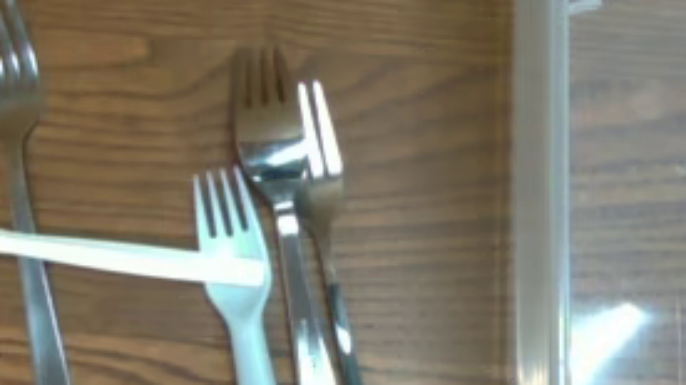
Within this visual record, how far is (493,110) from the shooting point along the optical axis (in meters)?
0.327

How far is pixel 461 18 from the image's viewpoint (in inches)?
13.37

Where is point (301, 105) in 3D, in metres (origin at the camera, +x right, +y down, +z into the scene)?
(-0.016, -0.033, 0.319)

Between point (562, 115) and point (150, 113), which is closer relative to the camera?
point (562, 115)

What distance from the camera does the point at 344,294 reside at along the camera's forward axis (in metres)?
0.302

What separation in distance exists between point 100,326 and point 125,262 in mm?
26

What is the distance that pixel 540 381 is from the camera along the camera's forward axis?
0.776ft

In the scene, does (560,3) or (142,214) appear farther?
(142,214)

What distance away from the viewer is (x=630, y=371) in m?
0.296

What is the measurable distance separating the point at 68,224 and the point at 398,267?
12.8 centimetres

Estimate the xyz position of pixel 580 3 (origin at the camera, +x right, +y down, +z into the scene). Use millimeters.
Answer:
(97, -77, 342)

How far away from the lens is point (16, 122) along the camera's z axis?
0.319m

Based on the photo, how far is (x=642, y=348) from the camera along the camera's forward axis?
0.980 feet

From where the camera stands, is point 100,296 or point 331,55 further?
point 331,55

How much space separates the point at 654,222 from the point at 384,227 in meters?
0.105

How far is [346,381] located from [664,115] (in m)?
0.165

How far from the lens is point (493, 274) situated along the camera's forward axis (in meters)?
0.306

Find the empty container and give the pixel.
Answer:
[530,301]
